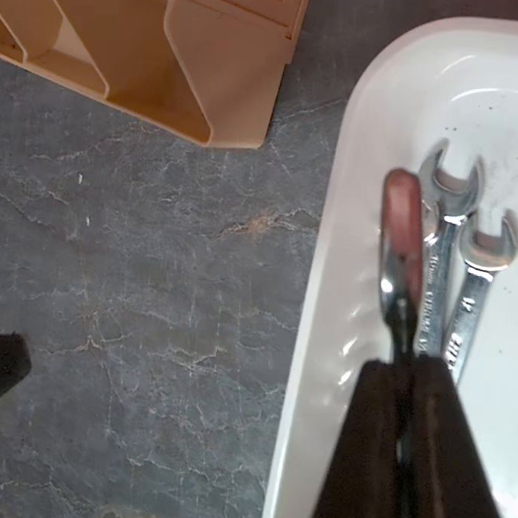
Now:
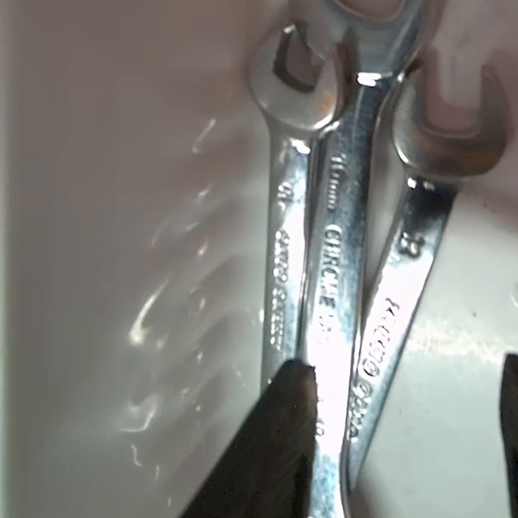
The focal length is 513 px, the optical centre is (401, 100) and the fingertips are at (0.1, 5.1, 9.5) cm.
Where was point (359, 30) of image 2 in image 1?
[446, 196]
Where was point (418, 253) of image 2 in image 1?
[471, 310]
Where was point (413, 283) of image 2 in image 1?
[469, 327]
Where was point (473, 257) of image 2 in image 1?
[499, 316]
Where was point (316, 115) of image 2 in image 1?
[426, 235]
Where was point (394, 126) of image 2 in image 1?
[461, 243]
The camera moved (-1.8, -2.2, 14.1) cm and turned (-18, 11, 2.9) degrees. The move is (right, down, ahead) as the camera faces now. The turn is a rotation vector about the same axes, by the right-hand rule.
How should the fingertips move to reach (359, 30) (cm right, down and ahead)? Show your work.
In image 1: (446, 196)
Lens distortion: small, but non-square pixels can throw off triangulation
Estimated depth ≈ 11.7 cm
Right of the camera = (x − centre x) × depth / focal length = (359 − 401) × 11.7 / 513 = -1.0 cm
Down from the camera = (y − centre y) × depth / focal length = (30 − 100) × 11.7 / 513 = -1.6 cm
Offset = (right, down, depth) − fingertips = (-1.0, -1.6, 11.7) − (0.1, 5.1, 9.5) = (-1.1, -6.7, 2.2) cm
Would the fingertips close on that exact spot? no
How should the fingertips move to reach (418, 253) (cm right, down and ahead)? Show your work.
In image 1: (471, 310)
Lens distortion: small, but non-square pixels can throw off triangulation
Estimated depth ≈ 12.8 cm
Right of the camera ≈ 0.4 cm
Down from the camera ≈ 3.6 cm
Offset = (right, down, depth) − fingertips = (0.4, 3.6, 12.8) − (0.1, 5.1, 9.5) = (0.3, -1.5, 3.3) cm
Would the fingertips close on that exact spot? no
